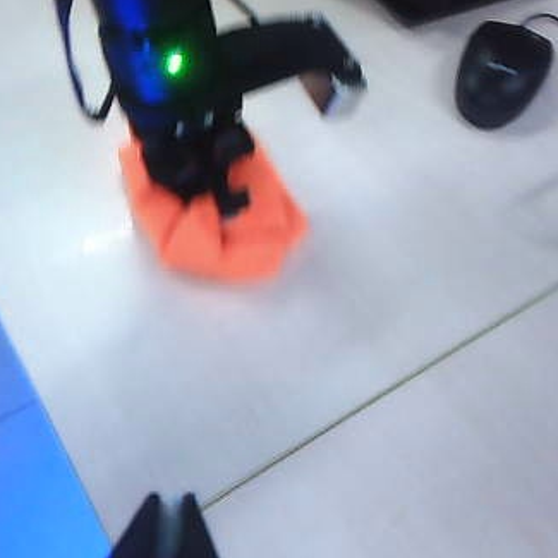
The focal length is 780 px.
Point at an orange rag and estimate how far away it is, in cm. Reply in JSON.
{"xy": [244, 246], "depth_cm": 44.0}
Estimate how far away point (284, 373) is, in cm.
43.7
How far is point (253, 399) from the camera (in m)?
0.427
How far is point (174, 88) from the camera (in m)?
0.377
